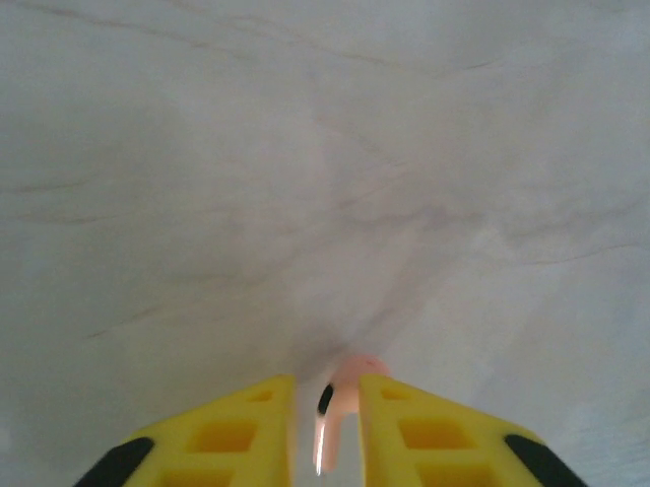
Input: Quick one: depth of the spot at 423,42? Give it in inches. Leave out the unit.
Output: 4.1
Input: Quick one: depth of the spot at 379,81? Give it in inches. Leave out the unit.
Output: 4.0
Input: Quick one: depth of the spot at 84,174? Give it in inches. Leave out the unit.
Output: 2.9
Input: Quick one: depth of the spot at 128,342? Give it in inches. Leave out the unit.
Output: 3.3
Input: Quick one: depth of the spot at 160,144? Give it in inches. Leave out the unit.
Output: 3.1
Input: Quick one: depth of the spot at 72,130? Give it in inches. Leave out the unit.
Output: 2.9
